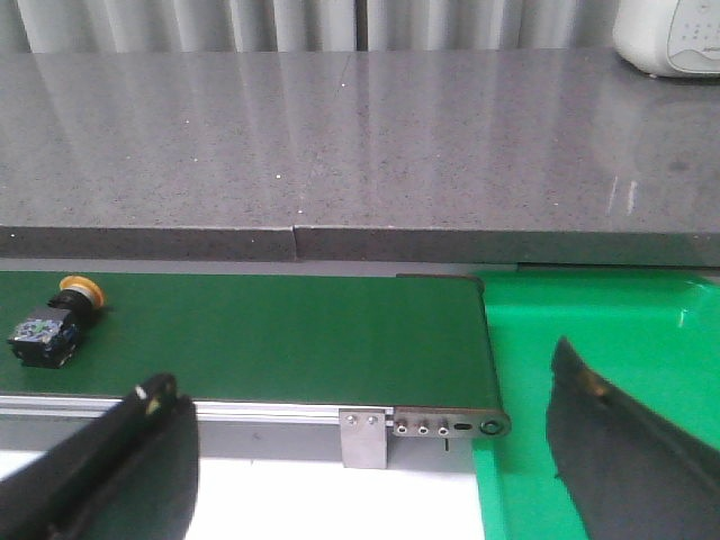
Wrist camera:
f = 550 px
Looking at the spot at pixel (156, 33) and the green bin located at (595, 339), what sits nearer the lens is the green bin located at (595, 339).
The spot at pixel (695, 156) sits 25.2 inches from the camera.
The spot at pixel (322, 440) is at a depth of 17.8 inches.
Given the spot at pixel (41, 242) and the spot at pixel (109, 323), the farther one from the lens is the spot at pixel (41, 242).
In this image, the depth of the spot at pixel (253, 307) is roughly 18.9 inches.
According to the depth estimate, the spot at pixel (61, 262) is 22.9 inches from the camera.
